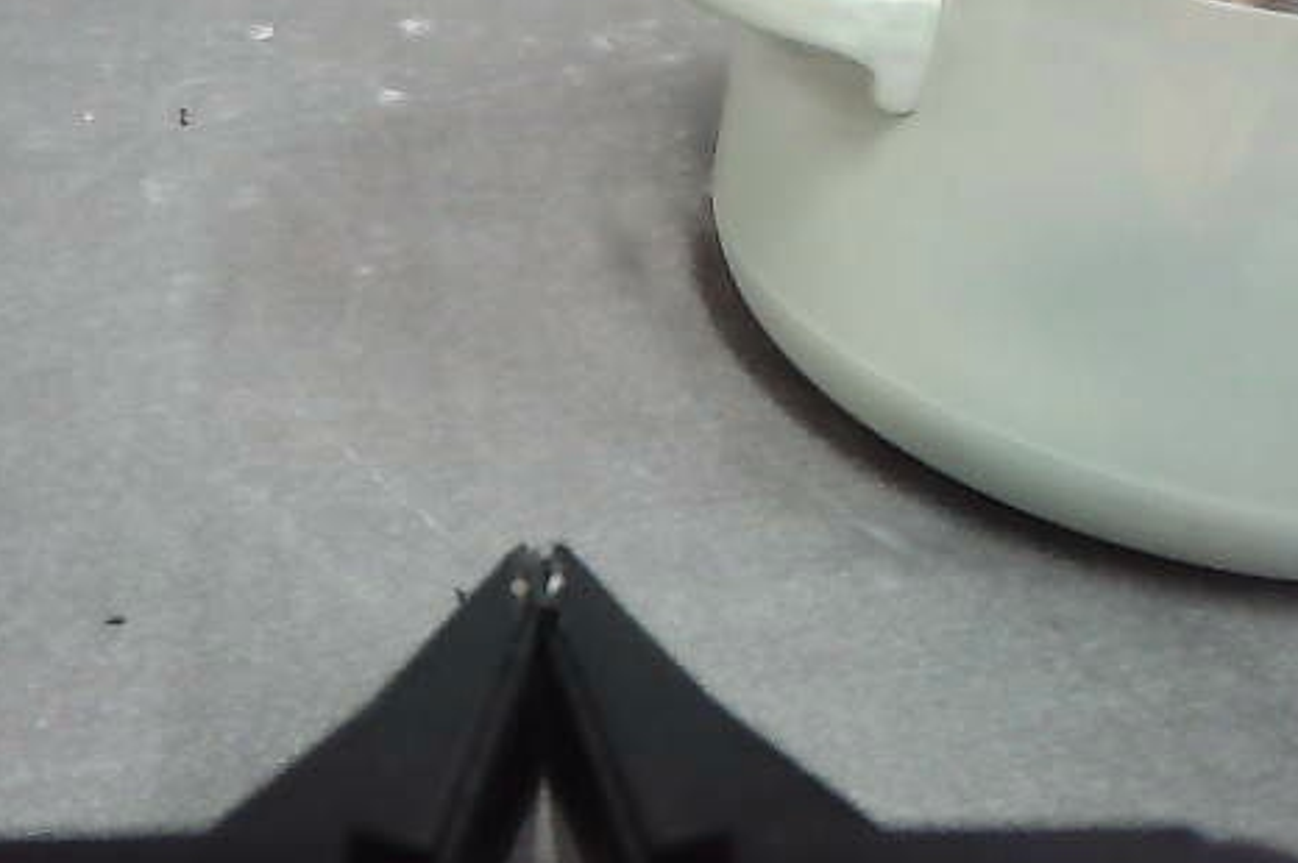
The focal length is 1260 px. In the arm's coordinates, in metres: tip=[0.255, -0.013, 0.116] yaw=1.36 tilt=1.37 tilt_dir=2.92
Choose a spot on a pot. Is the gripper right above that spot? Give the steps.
Pot: at (1059, 190)
Where the gripper would land: below the picture
Gap right in the picture ~ 0.098 m
Gap up in the picture ~ 0.115 m
Picture right, in the arm's axes = (cos(yaw), sin(yaw)) = (cos(1.36), sin(1.36)) = (0.209, 0.978)
Picture up, in the arm's axes = (-sin(yaw), cos(yaw)) = (-0.978, 0.209)
Move = gap right * picture right + gap up * picture up = 0.098 * (0.209, 0.978) + 0.115 * (-0.978, 0.209) = (-0.092, 0.120) m
New position = tip + move = (0.255, -0.013) + (-0.092, 0.120) = (0.163, 0.107) m
Distance to move = sqrt((-0.092)**2 + 0.120**2) = 0.151 m
Lined up (within 0.02 m)? 0.151 >= 0.02, so no
